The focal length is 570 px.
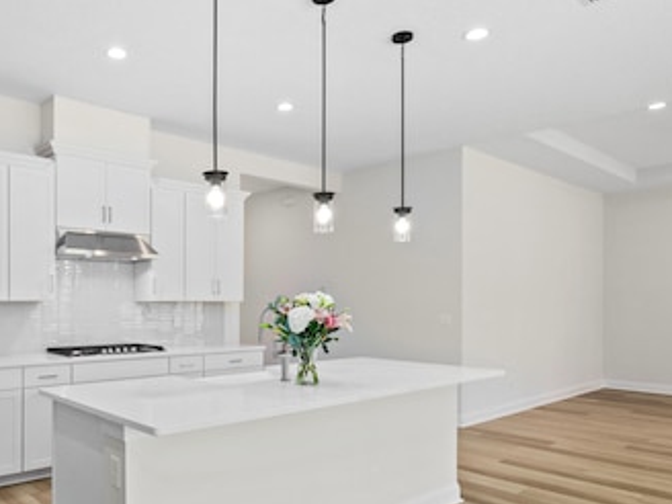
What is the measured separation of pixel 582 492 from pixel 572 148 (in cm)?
416

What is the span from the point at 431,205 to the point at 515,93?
187cm

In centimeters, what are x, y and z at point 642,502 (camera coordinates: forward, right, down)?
(414, 199, 170)

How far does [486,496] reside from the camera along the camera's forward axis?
4.05 m

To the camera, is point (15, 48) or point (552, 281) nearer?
point (15, 48)

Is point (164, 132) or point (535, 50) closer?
point (535, 50)

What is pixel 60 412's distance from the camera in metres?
2.45

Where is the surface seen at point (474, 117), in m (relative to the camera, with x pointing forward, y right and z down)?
(5.54, 1.14, -1.13)

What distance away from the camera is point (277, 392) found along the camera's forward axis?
2.73 m

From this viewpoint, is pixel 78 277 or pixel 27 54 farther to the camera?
pixel 78 277

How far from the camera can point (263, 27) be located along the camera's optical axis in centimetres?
353

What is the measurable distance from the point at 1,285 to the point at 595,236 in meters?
8.37

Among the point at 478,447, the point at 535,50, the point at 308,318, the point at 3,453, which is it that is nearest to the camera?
the point at 308,318

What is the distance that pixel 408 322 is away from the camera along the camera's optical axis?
22.0 ft

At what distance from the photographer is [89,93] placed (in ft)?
14.2

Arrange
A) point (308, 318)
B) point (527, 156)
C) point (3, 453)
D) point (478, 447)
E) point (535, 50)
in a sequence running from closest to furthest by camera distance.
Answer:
1. point (308, 318)
2. point (3, 453)
3. point (535, 50)
4. point (478, 447)
5. point (527, 156)

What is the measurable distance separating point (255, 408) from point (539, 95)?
379cm

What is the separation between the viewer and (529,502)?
13.0 ft

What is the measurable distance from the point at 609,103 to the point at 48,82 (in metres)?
4.42

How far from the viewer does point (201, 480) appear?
7.65 feet

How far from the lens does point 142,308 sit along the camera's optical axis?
16.6ft

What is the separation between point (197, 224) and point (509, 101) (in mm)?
2791

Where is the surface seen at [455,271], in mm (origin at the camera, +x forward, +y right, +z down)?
(6390, 1186, 242)
